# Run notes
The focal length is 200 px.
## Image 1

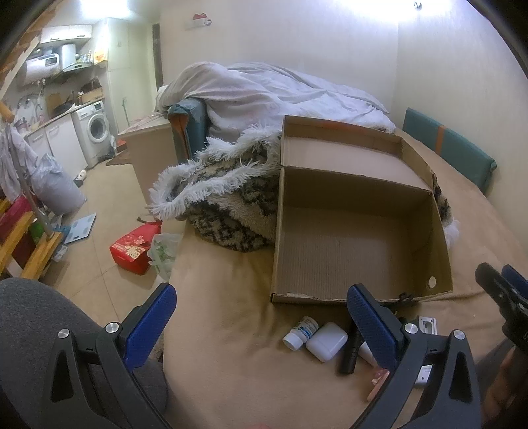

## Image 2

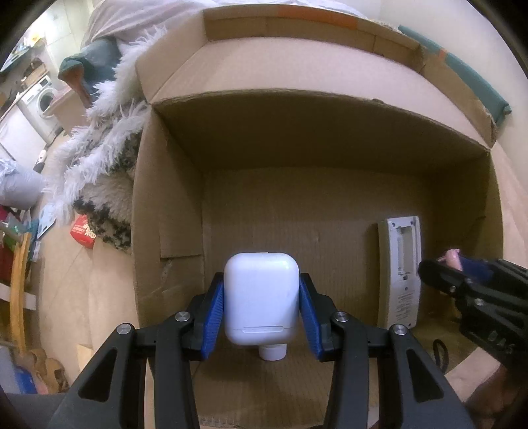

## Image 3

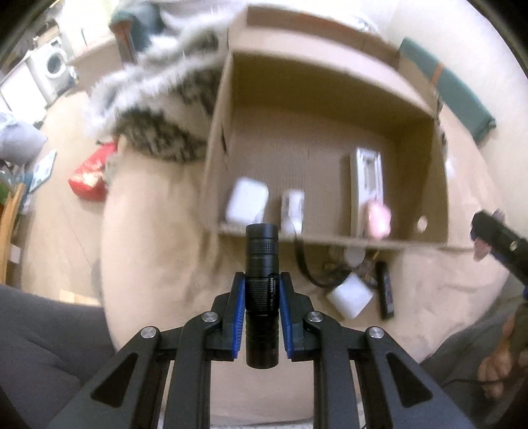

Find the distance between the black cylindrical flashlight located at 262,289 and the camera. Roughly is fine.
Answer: 11 cm.
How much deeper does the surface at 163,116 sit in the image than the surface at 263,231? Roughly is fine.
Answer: 10 cm.
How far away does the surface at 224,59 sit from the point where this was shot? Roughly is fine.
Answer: 20 cm.
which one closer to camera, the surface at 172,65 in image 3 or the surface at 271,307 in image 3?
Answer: The surface at 271,307 in image 3.
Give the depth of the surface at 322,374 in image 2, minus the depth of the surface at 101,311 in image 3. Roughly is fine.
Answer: -5 cm.
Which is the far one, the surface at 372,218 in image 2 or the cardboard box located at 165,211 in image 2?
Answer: The surface at 372,218 in image 2.
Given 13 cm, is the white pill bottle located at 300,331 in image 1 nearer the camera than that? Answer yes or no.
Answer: No.
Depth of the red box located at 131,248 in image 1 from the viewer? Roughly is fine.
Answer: 81 cm.
